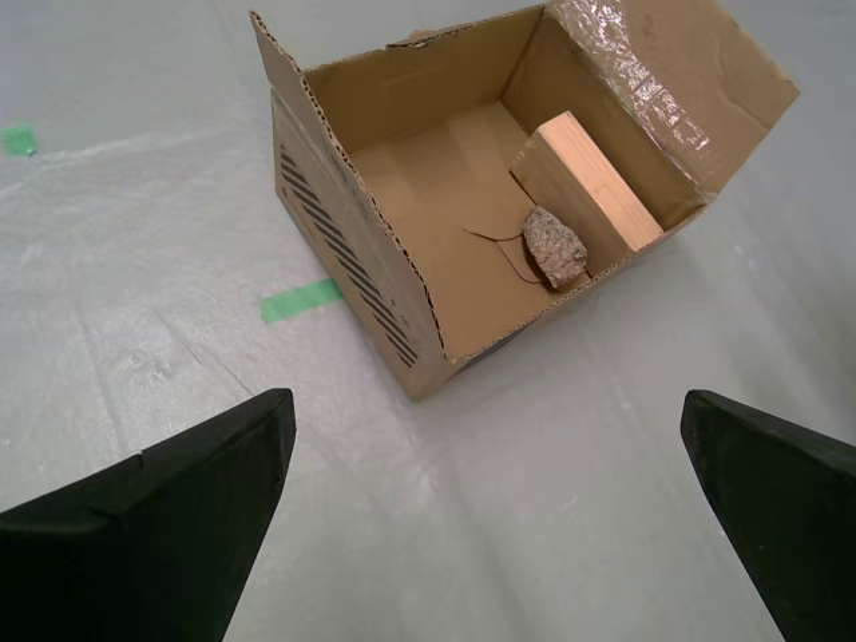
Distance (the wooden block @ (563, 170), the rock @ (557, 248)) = 6.1 cm
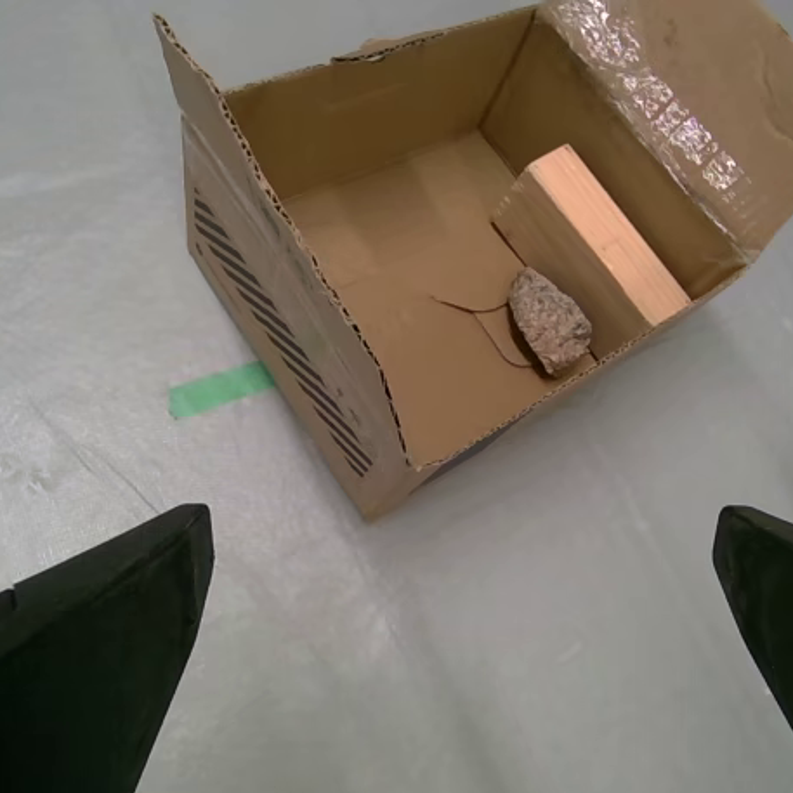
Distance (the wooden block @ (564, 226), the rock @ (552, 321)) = 5.8 cm
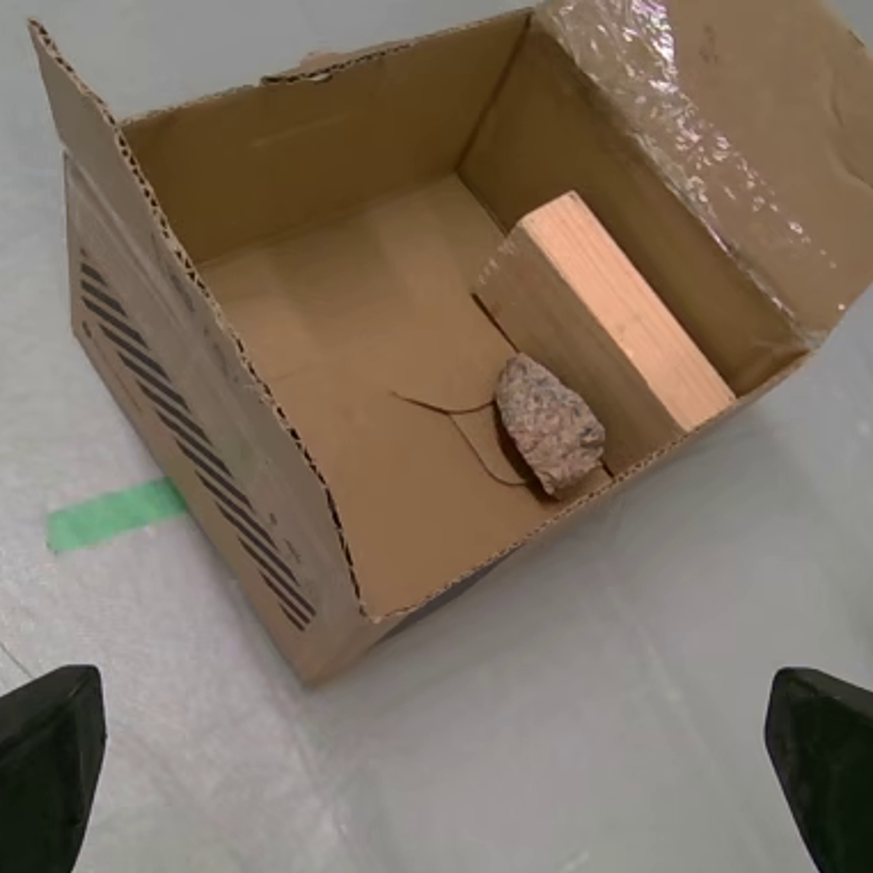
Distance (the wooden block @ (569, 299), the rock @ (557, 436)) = 6.3 cm
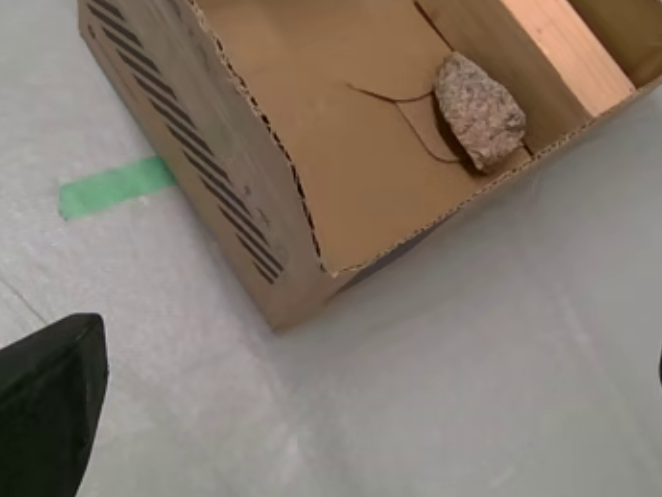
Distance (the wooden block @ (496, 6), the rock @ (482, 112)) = 5.8 cm
